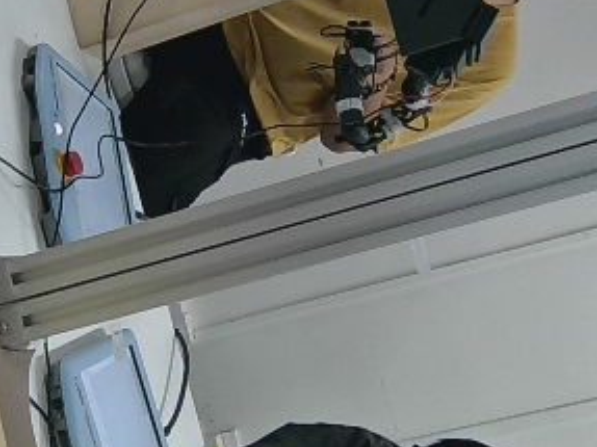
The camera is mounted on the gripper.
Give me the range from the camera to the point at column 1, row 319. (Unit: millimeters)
685 millimeters

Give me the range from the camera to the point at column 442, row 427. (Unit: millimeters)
2558 millimeters

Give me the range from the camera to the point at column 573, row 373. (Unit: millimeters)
2497 millimeters

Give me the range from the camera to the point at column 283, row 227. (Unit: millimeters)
652 millimeters

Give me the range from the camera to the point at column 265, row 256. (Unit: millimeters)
655 millimeters

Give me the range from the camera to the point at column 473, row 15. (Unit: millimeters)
1245 millimeters

